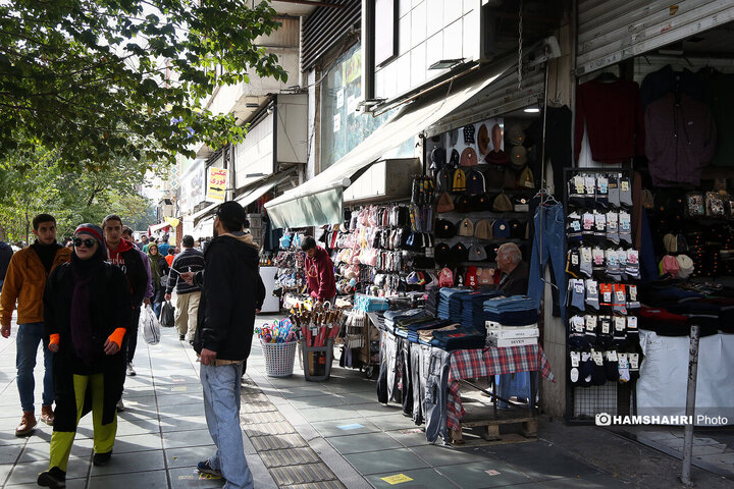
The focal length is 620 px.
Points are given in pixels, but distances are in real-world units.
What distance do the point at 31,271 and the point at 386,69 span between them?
20.4ft

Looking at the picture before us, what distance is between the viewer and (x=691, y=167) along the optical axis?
6.54m

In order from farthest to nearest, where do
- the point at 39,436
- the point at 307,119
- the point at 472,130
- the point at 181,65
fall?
the point at 307,119 → the point at 472,130 → the point at 181,65 → the point at 39,436

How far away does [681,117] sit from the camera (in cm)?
642

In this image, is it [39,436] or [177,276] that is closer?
[39,436]

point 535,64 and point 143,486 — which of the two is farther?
point 535,64

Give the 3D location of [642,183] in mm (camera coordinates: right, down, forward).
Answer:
(3201, -704, 7148)

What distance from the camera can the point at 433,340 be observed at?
18.4 ft

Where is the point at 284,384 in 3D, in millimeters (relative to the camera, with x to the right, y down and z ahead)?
(-1081, 1846, 8109)

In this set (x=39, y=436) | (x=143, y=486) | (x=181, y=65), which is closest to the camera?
(x=143, y=486)

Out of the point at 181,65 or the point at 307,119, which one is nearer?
the point at 181,65

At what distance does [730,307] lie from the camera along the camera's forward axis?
608cm

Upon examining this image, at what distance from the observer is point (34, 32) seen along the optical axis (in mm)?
7465

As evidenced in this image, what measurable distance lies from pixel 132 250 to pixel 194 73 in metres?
2.12

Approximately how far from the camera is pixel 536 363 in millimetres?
5719

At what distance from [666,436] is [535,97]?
371 centimetres

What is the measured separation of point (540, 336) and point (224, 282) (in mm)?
3758

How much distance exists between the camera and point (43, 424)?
617 centimetres

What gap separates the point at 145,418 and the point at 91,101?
370 centimetres

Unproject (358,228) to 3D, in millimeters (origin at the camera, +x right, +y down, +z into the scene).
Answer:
(-152, -276, 10773)

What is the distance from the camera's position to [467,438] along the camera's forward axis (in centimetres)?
575

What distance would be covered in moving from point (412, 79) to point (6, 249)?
7439 millimetres

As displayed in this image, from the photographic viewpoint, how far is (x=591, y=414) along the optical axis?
6.21m
